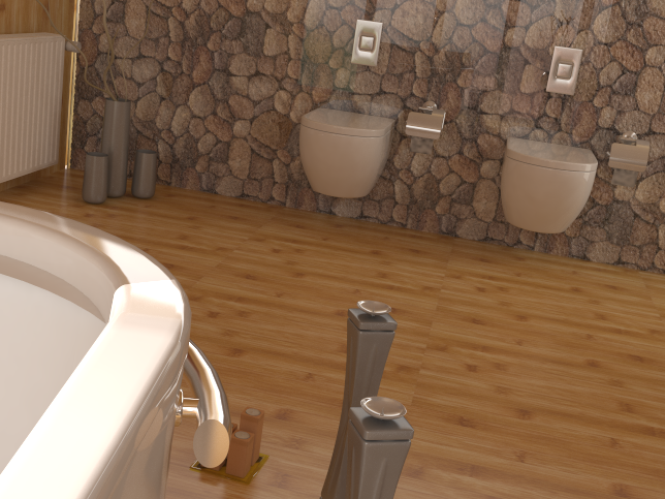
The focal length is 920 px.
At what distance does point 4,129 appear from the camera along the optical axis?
374 centimetres

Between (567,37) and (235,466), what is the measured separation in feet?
9.02

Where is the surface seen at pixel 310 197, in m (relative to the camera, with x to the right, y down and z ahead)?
(-0.11, -0.25, 4.43)

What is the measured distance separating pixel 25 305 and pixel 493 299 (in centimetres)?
249

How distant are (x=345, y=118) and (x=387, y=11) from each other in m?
0.53

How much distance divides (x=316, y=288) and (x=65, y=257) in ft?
7.08

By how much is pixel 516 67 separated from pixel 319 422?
7.62 ft

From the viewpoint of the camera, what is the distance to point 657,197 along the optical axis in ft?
13.6

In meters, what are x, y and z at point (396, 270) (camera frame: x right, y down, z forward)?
(0.25, 0.08, 3.72)

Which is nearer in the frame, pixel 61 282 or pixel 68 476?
pixel 68 476

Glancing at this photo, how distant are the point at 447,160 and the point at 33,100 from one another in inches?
74.1

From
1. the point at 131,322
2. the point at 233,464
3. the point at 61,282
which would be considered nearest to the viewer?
the point at 131,322

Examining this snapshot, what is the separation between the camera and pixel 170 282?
3.64 feet

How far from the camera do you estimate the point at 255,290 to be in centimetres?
323

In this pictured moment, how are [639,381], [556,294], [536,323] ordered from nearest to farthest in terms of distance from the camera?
[639,381] → [536,323] → [556,294]

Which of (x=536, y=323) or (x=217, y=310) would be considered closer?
(x=217, y=310)

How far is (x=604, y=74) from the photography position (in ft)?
13.3

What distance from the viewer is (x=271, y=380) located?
2530 mm

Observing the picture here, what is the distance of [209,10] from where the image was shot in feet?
14.1

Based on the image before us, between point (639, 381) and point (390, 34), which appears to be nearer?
point (639, 381)

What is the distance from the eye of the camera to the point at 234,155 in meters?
4.45

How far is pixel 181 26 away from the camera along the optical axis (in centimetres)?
434

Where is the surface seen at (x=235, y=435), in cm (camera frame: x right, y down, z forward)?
(-21, 41, 201)
